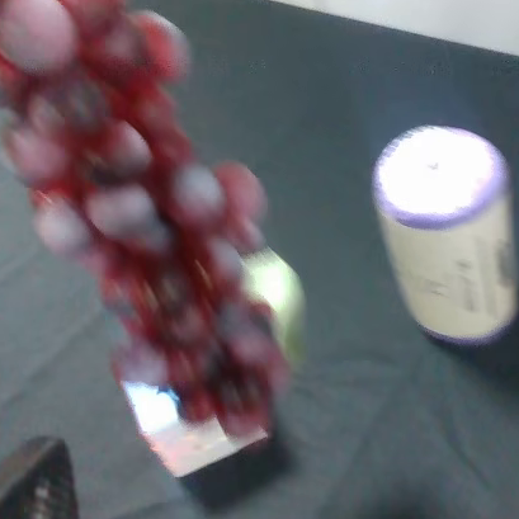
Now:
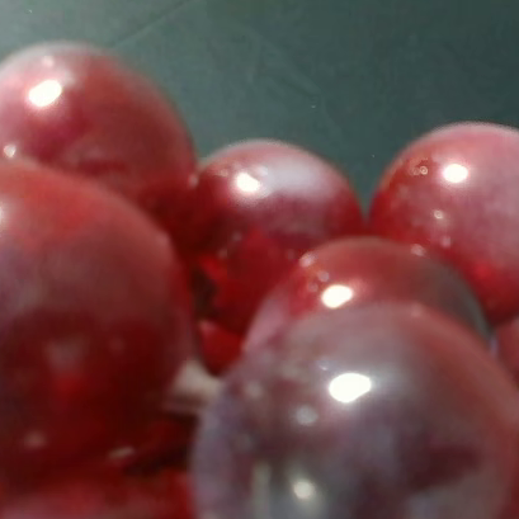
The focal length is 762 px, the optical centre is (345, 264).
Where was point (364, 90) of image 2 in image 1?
[225, 115]
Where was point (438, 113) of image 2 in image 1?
[278, 117]
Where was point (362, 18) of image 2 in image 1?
[217, 69]
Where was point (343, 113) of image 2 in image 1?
[212, 133]
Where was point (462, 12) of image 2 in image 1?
[286, 48]
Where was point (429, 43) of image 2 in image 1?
[266, 74]
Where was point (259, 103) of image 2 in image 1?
hidden
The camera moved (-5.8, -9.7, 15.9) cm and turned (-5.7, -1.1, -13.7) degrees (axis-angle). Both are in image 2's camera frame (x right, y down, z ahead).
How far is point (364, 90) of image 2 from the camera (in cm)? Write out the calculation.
Match in image 1: (225, 115)
Lens distortion: small
With the camera's turn undone = (225, 115) rotated by (5.7, 1.1, 13.7) degrees = (286, 12)
Parallax in x = 286 - 364 = -78 px
Pixels from centre = 286 - 345 = -59 px
Depth = (focal length · move right - pixels from centre · move ahead) / parallax = (762 · (-5.8) - (-59) · 15.9) / (-78) = (-4419.6 - (-938.1)) / (-78) = -3481.5 / (-78) = 44.6 cm
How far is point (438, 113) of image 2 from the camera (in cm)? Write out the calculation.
Match in image 1: (278, 117)
Lens distortion: small
With the camera's turn undone = (278, 117) rotated by (5.7, 1.1, 13.7) degrees = (338, 27)
Parallax in x = 338 - 438 = -100 px
Pixels from centre = 338 - 345 = -7 px
Depth = (focal length · move right - pixels from centre · move ahead) / parallax = (762 · (-5.8) - (-7) · 15.9) / (-100) = (-4419.6 - (-111.3)) / (-100) = -4308.3 / (-100) = 43.1 cm
